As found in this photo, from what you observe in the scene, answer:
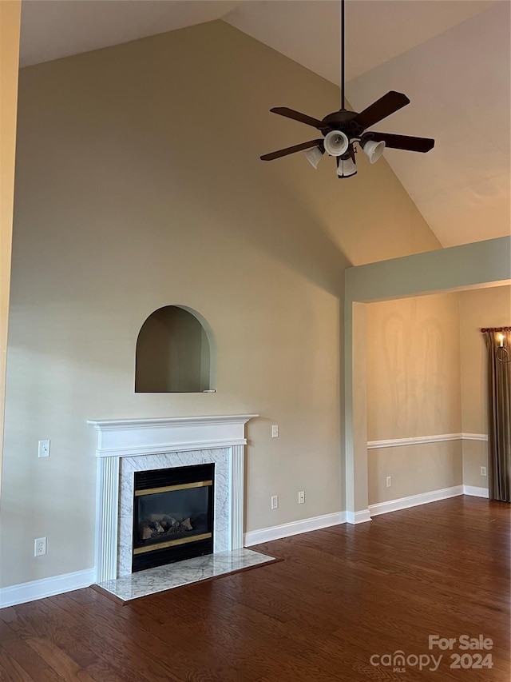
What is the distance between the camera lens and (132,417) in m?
4.15

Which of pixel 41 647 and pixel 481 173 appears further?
pixel 481 173

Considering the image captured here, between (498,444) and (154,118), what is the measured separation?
5778 mm

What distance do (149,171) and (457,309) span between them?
500cm

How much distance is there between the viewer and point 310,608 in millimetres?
3453

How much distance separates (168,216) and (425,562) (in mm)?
3652

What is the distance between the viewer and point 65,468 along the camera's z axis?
12.3ft

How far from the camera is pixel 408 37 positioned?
5.09 metres

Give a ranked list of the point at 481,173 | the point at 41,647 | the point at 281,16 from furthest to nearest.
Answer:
the point at 481,173, the point at 281,16, the point at 41,647

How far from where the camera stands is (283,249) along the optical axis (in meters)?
5.35

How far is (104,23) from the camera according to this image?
3516 millimetres

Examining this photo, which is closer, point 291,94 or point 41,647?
point 41,647

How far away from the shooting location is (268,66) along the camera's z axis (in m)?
5.28

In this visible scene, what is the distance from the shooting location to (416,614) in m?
3.36

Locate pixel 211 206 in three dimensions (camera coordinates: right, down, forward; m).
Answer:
(-0.40, -1.23, 4.79)

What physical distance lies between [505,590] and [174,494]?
2.65 m

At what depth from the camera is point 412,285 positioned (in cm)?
520

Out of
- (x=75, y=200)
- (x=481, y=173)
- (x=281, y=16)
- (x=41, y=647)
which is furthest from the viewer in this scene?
(x=481, y=173)

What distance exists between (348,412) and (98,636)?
347 centimetres

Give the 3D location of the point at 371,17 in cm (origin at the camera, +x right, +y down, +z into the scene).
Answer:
(107, -297, 479)

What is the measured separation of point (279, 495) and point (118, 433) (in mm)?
1901

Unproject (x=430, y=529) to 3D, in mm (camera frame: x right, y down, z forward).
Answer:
(1819, 1956, 5398)

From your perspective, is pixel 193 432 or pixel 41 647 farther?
pixel 193 432
